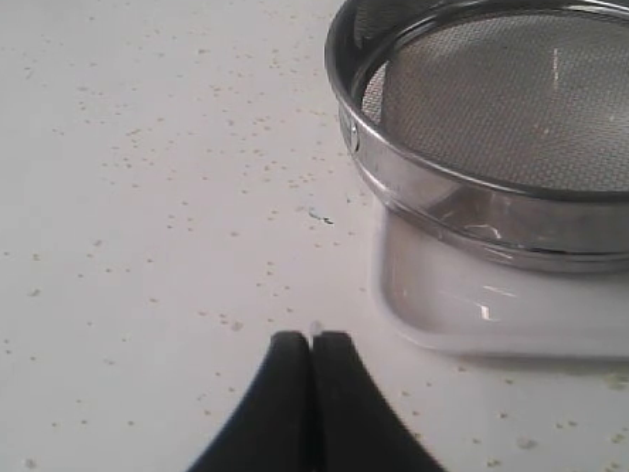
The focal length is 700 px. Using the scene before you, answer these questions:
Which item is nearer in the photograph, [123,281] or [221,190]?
[123,281]

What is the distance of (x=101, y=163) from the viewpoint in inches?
14.96

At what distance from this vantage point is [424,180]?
0.882ft

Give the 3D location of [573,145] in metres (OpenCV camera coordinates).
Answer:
(0.116, -0.041, 0.316)

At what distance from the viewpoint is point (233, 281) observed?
30.9 cm

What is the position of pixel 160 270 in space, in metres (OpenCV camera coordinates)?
(-0.070, 0.015, 0.319)

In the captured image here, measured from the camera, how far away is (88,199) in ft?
1.184

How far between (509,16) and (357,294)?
197 mm

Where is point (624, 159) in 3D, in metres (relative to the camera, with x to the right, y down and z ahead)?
(0.135, -0.034, 0.308)

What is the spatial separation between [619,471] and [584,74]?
7.66 inches

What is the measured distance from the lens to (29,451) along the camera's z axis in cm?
26.6

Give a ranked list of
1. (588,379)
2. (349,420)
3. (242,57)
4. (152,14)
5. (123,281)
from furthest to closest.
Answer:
1. (152,14)
2. (242,57)
3. (123,281)
4. (588,379)
5. (349,420)

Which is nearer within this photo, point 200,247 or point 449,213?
point 449,213

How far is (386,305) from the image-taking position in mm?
277

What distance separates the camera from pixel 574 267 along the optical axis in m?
0.273

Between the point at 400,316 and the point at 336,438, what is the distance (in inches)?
7.71

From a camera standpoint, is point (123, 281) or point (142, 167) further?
point (142, 167)

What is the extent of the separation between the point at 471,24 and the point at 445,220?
0.157 m

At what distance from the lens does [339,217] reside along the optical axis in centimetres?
32.6

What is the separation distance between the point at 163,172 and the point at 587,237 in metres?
0.213

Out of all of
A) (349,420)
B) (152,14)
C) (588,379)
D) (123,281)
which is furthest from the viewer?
(152,14)

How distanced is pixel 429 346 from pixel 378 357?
0.84 inches

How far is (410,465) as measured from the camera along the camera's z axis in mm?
79
